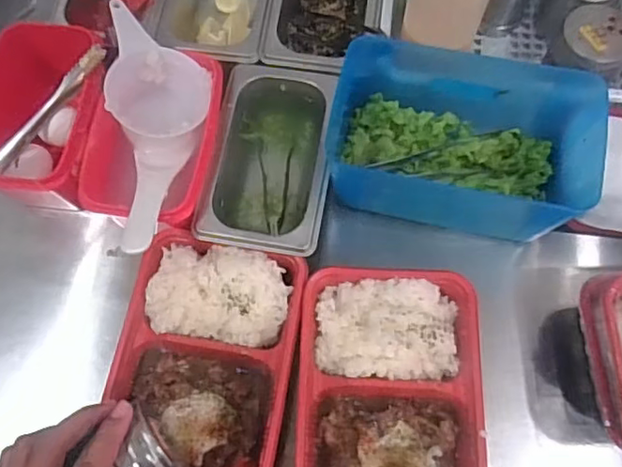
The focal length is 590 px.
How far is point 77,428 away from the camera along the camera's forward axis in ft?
1.229

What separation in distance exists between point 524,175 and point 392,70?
158 millimetres

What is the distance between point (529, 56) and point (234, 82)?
0.307 m

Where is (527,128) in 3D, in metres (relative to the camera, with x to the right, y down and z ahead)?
(0.211, -0.103, 0.580)

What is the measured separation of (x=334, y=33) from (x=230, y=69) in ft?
0.443

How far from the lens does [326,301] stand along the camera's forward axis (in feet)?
1.634

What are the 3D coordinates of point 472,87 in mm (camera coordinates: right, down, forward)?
(145, -132, 535)

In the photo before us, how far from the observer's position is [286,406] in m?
0.476

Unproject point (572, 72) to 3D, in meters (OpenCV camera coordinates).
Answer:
(0.214, -0.131, 0.486)

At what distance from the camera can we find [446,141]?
0.567 metres

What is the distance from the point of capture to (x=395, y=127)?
0.571 meters

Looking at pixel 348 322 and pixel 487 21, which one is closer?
pixel 348 322

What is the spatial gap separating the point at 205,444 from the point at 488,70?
394 millimetres

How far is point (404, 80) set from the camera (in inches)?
21.68

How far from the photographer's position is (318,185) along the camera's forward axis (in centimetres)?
50.6

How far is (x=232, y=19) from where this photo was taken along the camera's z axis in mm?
612

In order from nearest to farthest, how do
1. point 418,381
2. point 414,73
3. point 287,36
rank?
point 418,381, point 414,73, point 287,36

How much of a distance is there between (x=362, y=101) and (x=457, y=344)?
23.9 centimetres

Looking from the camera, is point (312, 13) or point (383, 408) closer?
point (383, 408)

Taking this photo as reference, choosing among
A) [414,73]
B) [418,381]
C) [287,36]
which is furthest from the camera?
[287,36]

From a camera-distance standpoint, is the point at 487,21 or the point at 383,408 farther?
the point at 487,21

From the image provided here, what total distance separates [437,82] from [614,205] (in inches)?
7.29

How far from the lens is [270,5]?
0.561 meters
